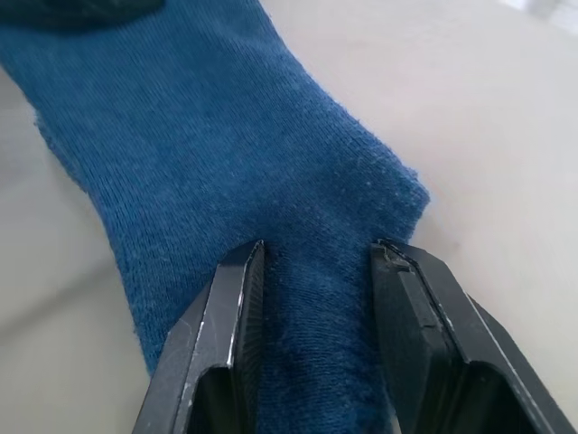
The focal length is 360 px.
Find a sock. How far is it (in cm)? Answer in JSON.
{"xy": [205, 146], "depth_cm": 11.0}
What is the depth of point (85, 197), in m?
0.10
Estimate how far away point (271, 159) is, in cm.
10.7
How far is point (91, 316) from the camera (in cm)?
9.1
